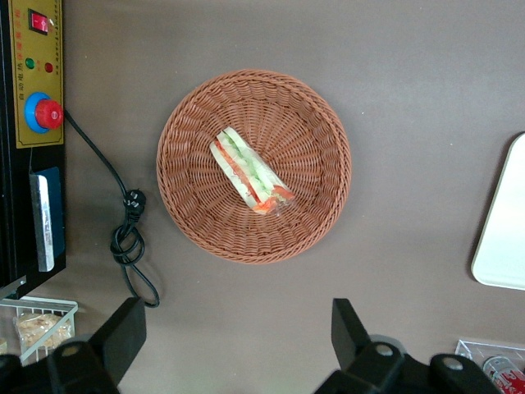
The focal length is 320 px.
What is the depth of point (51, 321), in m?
0.59
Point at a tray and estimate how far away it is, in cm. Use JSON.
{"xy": [505, 238], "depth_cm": 53.9}
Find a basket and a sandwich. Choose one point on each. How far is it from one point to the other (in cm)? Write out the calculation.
Basket: at (189, 205), depth ≈ 52.7 cm
Sandwich: at (248, 171), depth ≈ 43.6 cm
Difference across the image ≈ 11.3 cm
Depth difference = 52.7 − 43.6 = 9.1 cm
Total distance = √(difference across the image² + depth difference²) = √(11.3² + 9.1²) = 14.5 cm
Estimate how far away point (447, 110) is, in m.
0.50
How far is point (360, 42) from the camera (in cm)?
47.8
